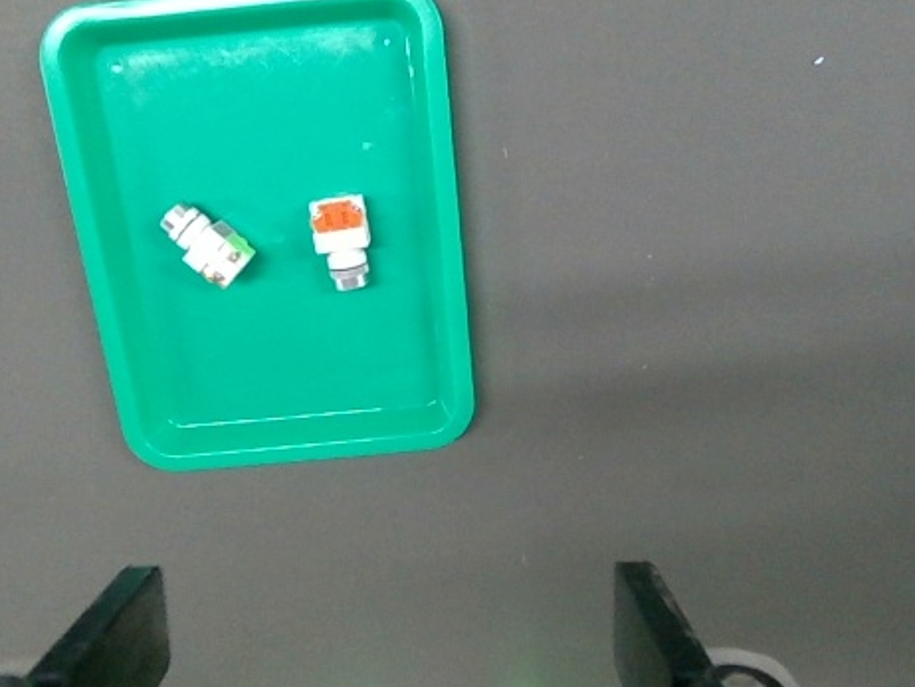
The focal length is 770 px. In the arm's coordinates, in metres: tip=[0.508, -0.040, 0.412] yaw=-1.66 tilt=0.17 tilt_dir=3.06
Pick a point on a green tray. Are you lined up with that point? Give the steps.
Green tray: at (258, 103)
Spot straight below the gripper: (426, 268)
Offset right in the picture ≈ -0.114 m
Offset up in the picture ≈ 0.119 m
Picture right, in the arm's axes = (cos(yaw), sin(yaw)) = (cos(-1.66), sin(-1.66)) = (-0.089, -0.996)
Picture up, in the arm's axes = (-sin(yaw), cos(yaw)) = (0.996, -0.089)
Move = offset right · picture right + offset up · picture up = -0.114 · (-0.089, -0.996) + 0.119 · (0.996, -0.089) = (0.129, 0.103) m
Goal = tip + move = (0.508, -0.040) + (0.129, 0.103) = (0.637, 0.063) m
Distance to move = √(0.129² + 0.103²) = 0.165 m
Lined up (within 0.02 m)? 0.165 ≥ 0.02, so no
